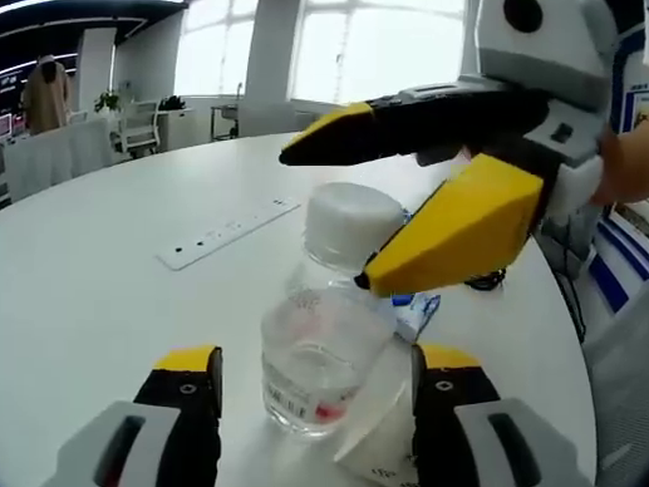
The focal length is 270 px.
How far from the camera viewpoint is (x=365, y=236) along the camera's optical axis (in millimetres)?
76

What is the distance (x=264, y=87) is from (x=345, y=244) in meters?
3.21

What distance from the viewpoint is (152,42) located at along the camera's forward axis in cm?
310.9

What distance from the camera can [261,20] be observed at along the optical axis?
2249 millimetres

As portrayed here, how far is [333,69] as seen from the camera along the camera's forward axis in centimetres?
228.2

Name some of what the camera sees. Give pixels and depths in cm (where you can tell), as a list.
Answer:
- clear bottle [329, 335]
- white power strip [222, 232]: 38.3 cm
- round white table [59, 298]

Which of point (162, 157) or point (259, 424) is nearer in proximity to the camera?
point (259, 424)

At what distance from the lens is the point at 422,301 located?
302mm

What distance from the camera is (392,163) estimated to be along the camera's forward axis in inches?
40.60

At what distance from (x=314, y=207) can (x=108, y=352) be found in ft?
0.80

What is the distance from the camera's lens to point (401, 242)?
0.200 feet

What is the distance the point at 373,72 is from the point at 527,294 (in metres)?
2.48

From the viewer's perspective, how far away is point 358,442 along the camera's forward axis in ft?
0.52

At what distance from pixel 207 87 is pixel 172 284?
3.92 metres

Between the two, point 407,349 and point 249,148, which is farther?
point 249,148

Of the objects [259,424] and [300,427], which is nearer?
[300,427]

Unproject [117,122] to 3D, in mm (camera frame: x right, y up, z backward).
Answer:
(-2297, 1320, -2026)

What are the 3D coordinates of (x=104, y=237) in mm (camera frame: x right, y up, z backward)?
(-344, 5, -309)
